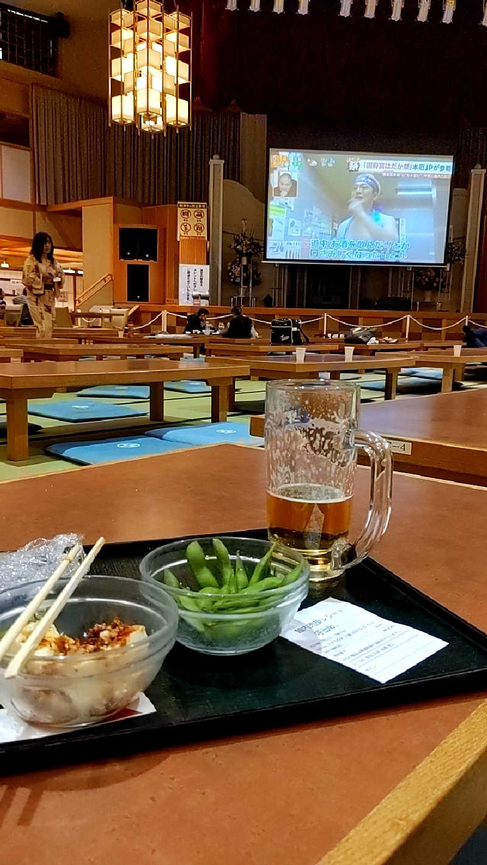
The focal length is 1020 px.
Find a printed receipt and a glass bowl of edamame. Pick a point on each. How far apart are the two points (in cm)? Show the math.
Printed receipt: pixel (361, 639), depth ~ 74.3 cm
Glass bowl of edamame: pixel (228, 590), depth ~ 73.8 cm
Difference across the image ~ 10.3 cm
Depth difference = 74.3 - 73.8 = 0.5 cm
Total distance = sqrt(difference across the image**2 + depth difference**2) = sqrt(10.3**2 + 0.5**2) = 10.3 cm
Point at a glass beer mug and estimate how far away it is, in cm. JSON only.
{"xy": [322, 474], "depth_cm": 82.6}
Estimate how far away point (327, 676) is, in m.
0.715
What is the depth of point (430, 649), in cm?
73.5
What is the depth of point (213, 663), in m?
0.720
